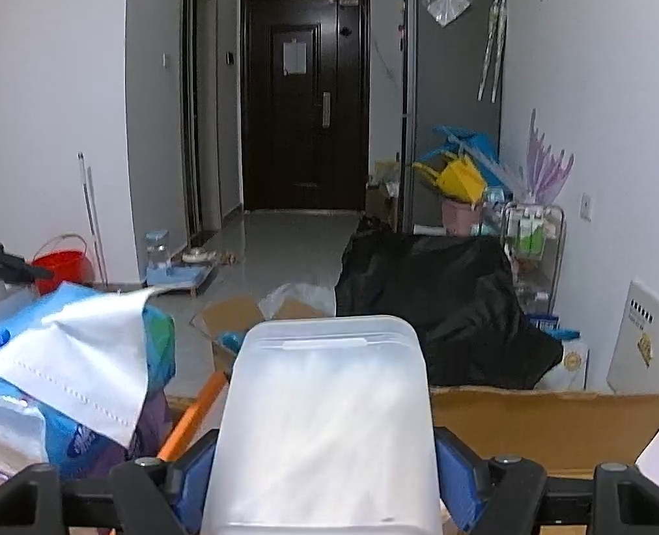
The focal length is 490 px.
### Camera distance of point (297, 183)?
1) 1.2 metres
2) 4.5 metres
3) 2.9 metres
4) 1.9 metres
2)

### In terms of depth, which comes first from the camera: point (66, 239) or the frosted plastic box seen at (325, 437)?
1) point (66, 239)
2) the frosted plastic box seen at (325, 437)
2)

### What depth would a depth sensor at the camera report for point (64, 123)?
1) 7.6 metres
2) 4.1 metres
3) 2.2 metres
3)

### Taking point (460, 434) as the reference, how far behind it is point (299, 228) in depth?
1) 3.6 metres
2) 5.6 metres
1)

